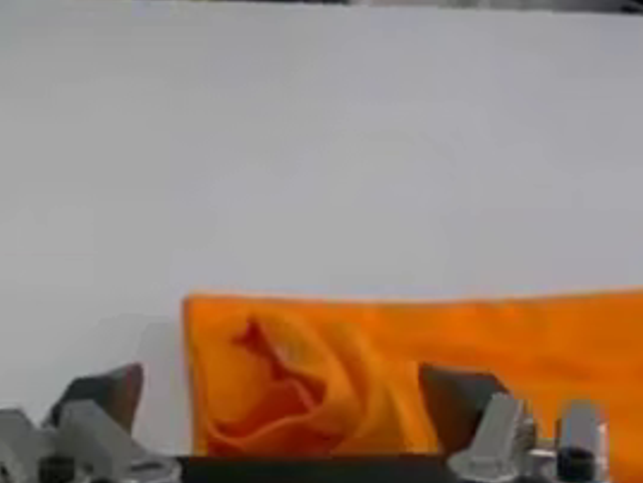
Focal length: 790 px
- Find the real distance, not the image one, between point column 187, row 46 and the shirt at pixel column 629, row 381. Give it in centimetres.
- About 35.3 centimetres.
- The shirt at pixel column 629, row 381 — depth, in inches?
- Depth: 11.5 inches.
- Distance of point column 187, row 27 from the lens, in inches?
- I'd say 21.7 inches.
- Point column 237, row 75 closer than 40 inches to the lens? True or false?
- true
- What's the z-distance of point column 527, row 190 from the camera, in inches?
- 15.7 inches, roughly.
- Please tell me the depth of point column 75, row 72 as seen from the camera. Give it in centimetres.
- It's about 47.2 centimetres away.
